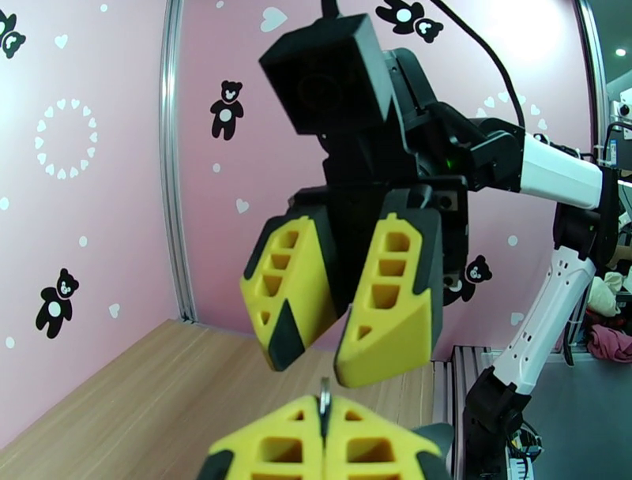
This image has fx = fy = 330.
the spot at pixel (541,166) depth from viewpoint: 10 in
the spot at pixel (317,406) distance from viewpoint: 3 in
closest to lens, the spot at pixel (263,15) or the spot at pixel (111,465): the spot at pixel (111,465)
nearer to lens (the spot at pixel (547,465) / the spot at pixel (209,387)): the spot at pixel (547,465)
the spot at pixel (513,65) camera depth: 20 in
distance from the spot at pixel (541,166) to the spot at pixel (513,65): 16 in
